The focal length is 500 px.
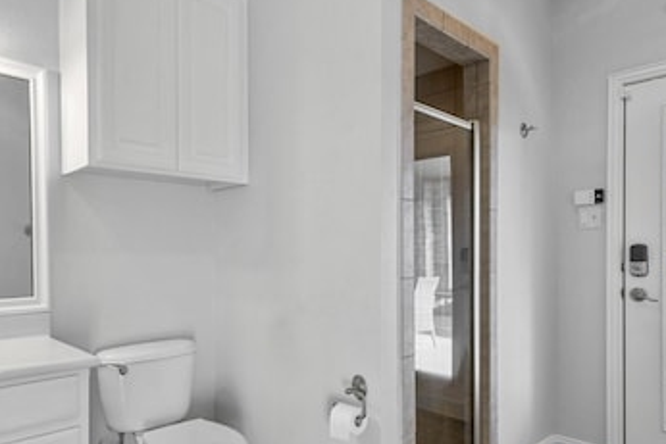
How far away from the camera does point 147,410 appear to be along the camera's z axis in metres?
2.05

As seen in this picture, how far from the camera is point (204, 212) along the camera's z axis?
2.59 m

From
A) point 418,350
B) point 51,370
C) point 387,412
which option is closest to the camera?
point 51,370

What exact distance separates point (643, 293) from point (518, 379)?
79cm

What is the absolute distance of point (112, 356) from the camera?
6.53ft

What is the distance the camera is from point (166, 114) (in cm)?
210

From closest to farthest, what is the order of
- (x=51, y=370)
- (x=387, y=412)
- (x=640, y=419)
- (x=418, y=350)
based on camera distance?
(x=51, y=370), (x=387, y=412), (x=418, y=350), (x=640, y=419)

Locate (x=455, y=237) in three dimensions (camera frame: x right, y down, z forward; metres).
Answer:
(0.56, 0.09, 2.47)

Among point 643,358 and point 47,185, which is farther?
point 643,358

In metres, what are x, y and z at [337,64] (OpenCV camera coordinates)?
(0.00, -0.62, 2.05)

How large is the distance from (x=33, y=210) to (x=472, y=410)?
7.30 ft

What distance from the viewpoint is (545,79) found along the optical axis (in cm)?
308

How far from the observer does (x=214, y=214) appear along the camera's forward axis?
2606mm

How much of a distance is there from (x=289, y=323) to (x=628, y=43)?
2335mm

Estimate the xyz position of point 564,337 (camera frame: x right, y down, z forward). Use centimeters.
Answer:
(131, 68, 303)

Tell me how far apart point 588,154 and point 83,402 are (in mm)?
2841

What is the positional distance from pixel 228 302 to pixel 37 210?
3.30 ft

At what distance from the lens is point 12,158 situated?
76.5 inches

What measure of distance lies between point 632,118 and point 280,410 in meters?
2.37

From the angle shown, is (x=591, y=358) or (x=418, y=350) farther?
(x=591, y=358)

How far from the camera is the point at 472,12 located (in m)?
2.45

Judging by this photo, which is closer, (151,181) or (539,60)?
(151,181)

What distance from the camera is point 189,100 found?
2.20 m
